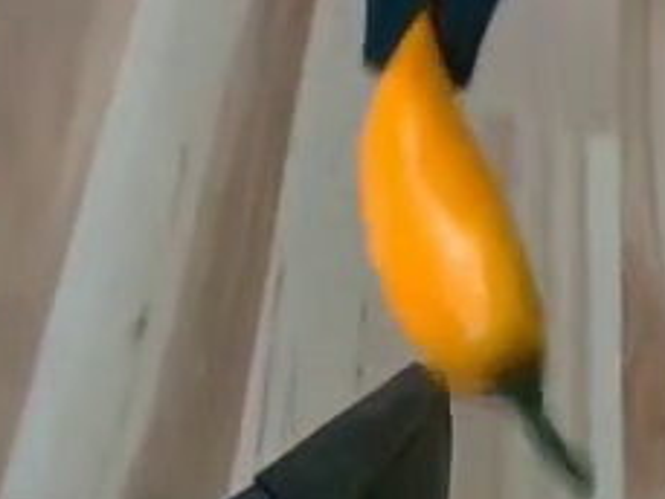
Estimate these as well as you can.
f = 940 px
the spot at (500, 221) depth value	4 inches.
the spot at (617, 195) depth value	10 inches.
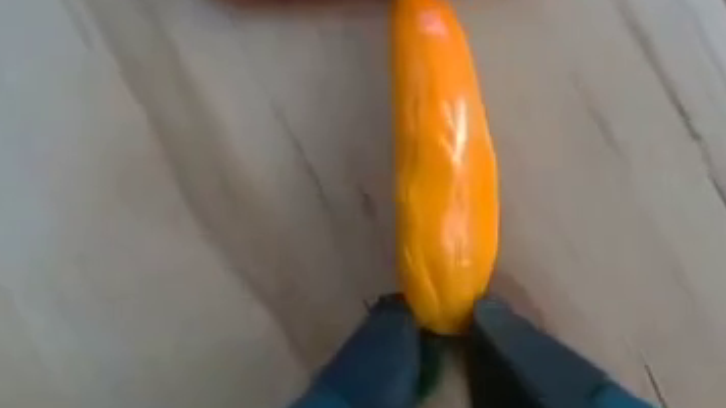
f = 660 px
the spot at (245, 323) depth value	4 inches.
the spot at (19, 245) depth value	4 inches.
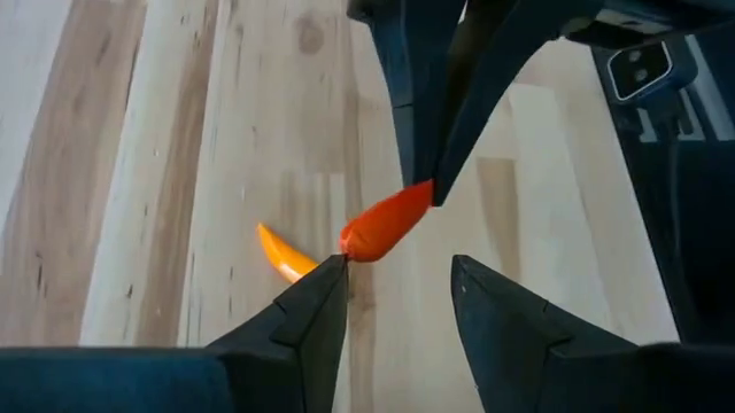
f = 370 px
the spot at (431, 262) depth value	9 inches.
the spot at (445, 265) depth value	9 inches.
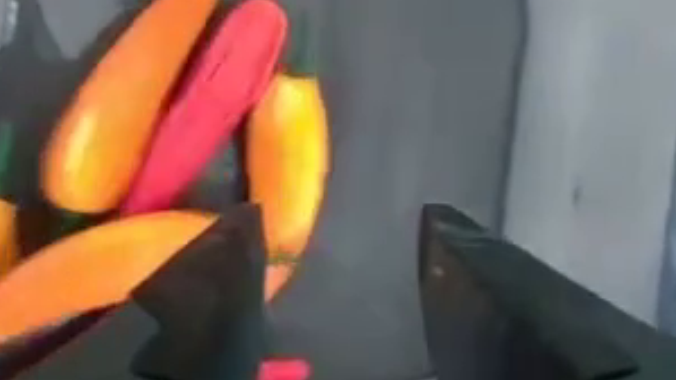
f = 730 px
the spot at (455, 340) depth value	4 inches.
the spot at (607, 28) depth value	9 inches.
